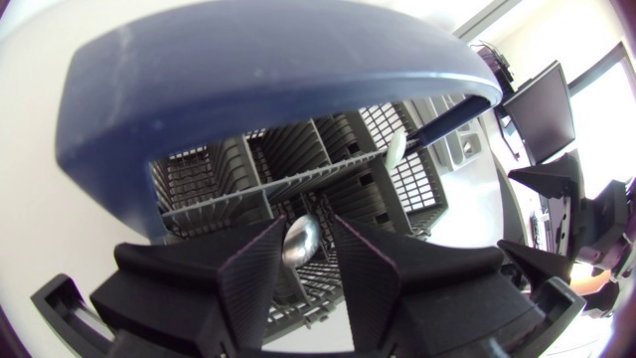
What's the depth to the spot at pixel (350, 345) (cm)?
20.4 centimeters

Along the viewing direction, how far away is the spot at pixel (325, 123) (cm)?
21.3 centimeters

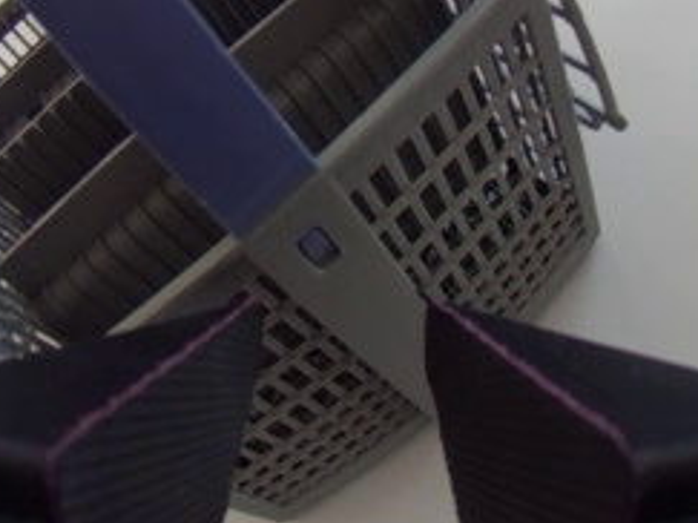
What's the depth to the spot at pixel (265, 435) (cm)?
16.0 centimeters

Along the viewing direction, how far away is the spot at pixel (245, 53) (cm)?
15.3 centimeters

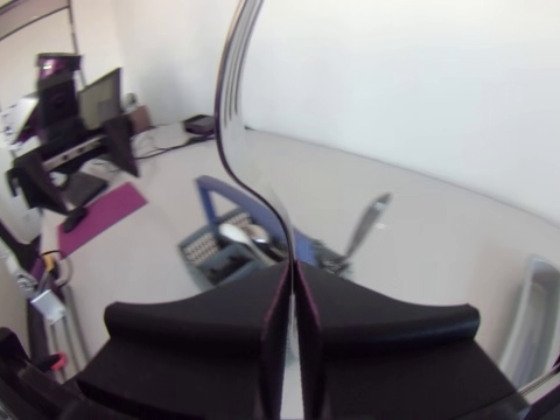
What's the depth to the spot at pixel (97, 294) (cm)?
46.9 centimeters

Along the viewing direction, how far away is the spot at pixel (208, 208) (cm)?
40.3 centimeters

